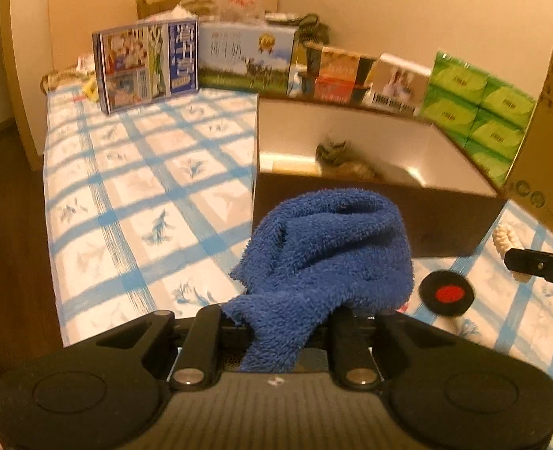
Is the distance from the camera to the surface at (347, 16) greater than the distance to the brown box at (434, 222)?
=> yes
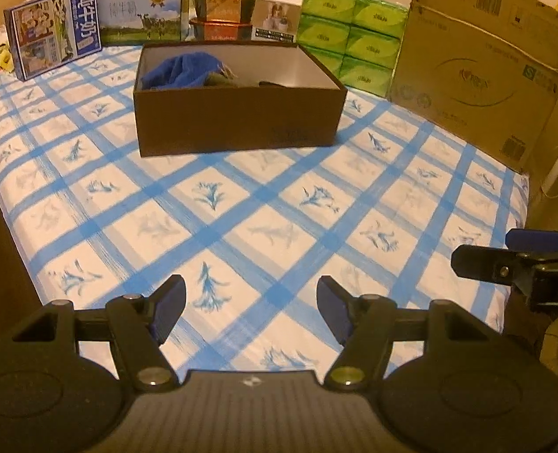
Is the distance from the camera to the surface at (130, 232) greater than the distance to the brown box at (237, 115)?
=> no
